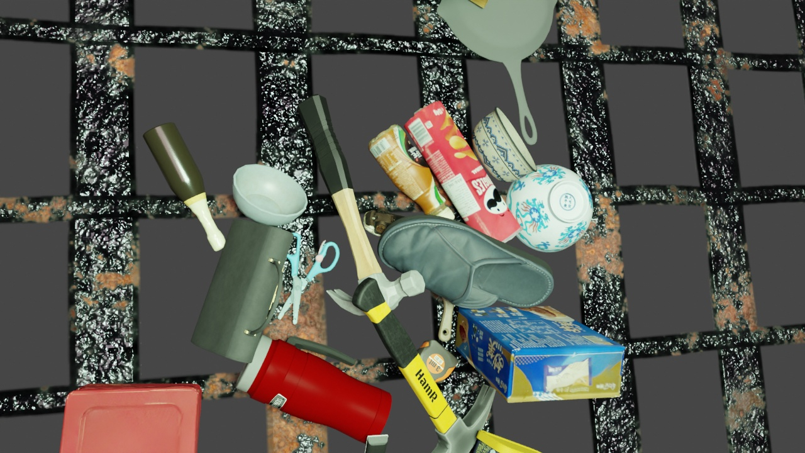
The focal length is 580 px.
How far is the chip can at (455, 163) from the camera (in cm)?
87.5
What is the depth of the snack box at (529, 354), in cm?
79.5
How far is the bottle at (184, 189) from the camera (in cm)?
79.8
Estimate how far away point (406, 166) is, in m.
0.83
